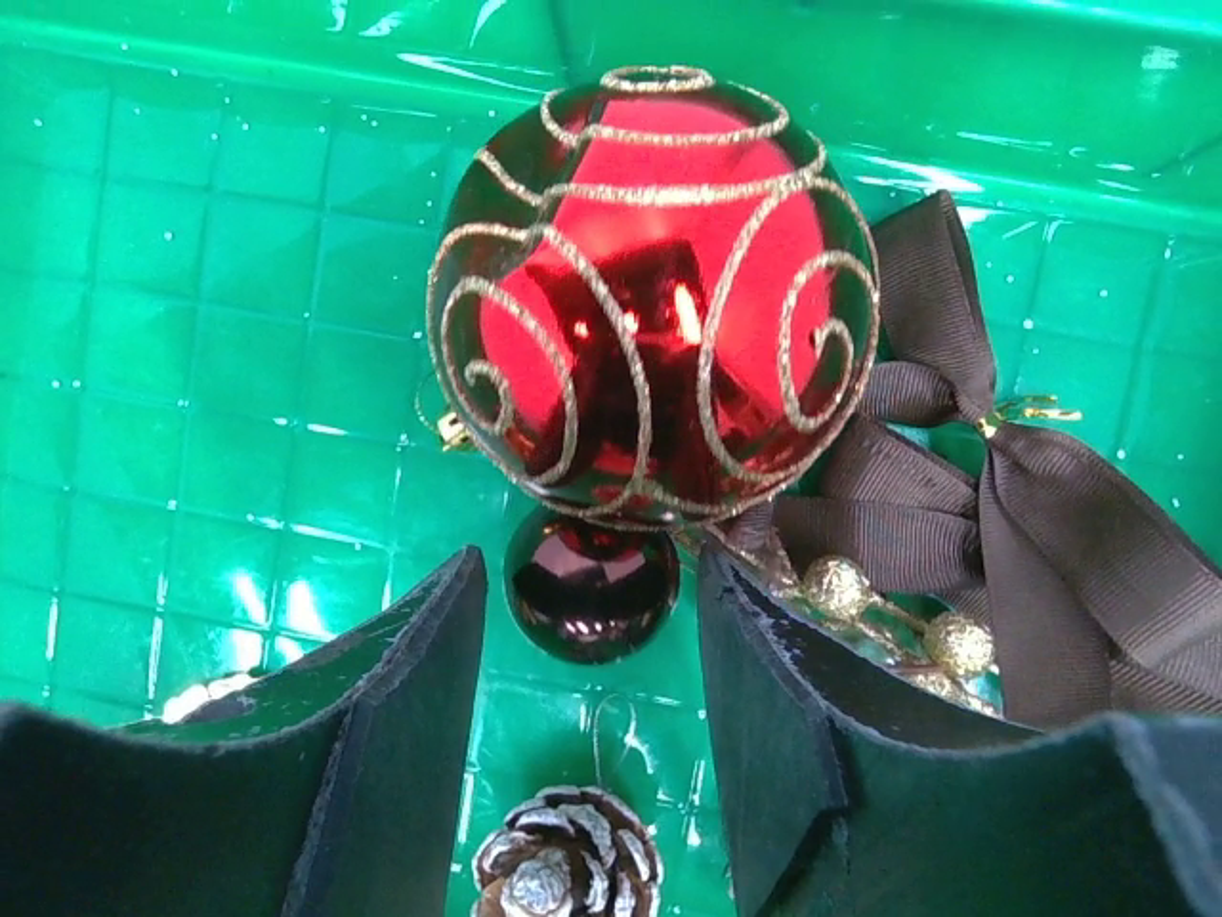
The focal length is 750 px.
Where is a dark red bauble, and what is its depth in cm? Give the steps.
Pixel: (592, 591)
Edges: (506, 575), (671, 607)
Span in the image = √((671 - 506)² + (607 - 575)²) = 168 px
True span ≈ 3.2 cm
Depth = focal length × true span / span in the image = 750 × 3.2 / 168 = 14.3 cm
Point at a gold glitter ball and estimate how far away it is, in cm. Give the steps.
Pixel: (957, 640)
Edges: (944, 667), (975, 623)
Span in the image = √((975 - 944)² + (667 - 623)²) = 54 px
True span ≈ 1.0 cm
Depth = focal length × true span / span in the image = 750 × 1.0 / 54 = 13.9 cm
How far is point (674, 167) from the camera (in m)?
0.102
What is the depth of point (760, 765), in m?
0.090
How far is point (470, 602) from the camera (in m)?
0.128
